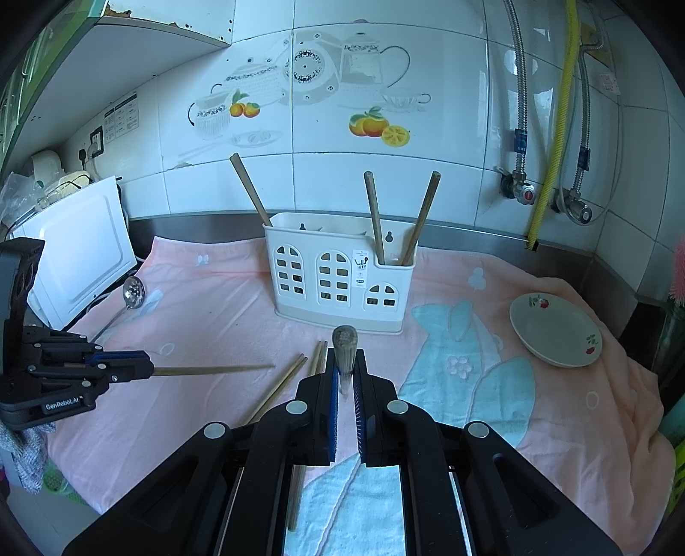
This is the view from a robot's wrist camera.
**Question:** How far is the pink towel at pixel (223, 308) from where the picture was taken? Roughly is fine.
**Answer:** Approximately 0.40 m

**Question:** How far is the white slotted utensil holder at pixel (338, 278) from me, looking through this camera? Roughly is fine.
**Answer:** Approximately 0.33 m

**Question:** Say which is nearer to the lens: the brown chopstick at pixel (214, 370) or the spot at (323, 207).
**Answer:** The brown chopstick at pixel (214, 370)

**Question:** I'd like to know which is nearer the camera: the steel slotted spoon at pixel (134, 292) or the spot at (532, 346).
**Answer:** The spot at (532, 346)

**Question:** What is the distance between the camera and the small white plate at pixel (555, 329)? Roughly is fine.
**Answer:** Approximately 0.33 m

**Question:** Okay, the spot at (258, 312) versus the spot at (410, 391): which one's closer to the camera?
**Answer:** The spot at (410, 391)

